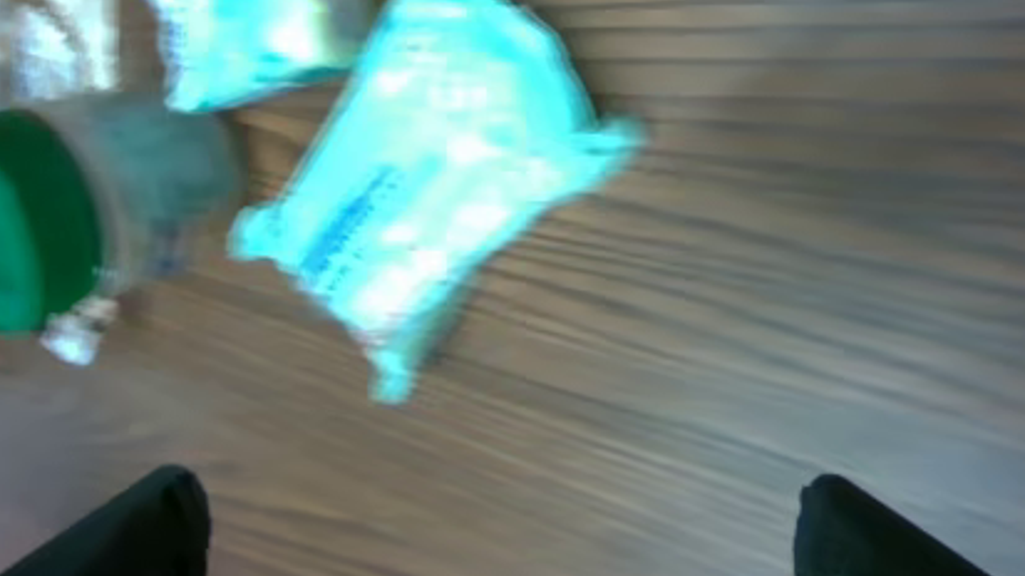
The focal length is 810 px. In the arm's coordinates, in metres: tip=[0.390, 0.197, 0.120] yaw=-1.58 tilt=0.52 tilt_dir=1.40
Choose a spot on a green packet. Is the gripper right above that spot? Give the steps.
Green packet: at (462, 142)
Spot straight below the gripper: (773, 208)
Offset right in the image ≈ -0.076 m
Offset up in the image ≈ 0.011 m
Image right, in the arm's axes = (cos(yaw), sin(yaw)) = (cos(-1.58), sin(-1.58)) = (-0.009, -1.000)
Image up, in the arm's axes = (-sin(yaw), cos(yaw)) = (1.000, -0.009)
Move = offset right × image right + offset up × image up = -0.076 × (-0.009, -1.000) + 0.011 × (1.000, -0.009) = (0.012, 0.076) m
New position = tip + move = (0.390, 0.197) + (0.012, 0.076) = (0.402, 0.273) m
Distance to move = √(0.012² + 0.076²) = 0.077 m
Lined up (within 0.02 m)? 0.077 ≥ 0.02, so no
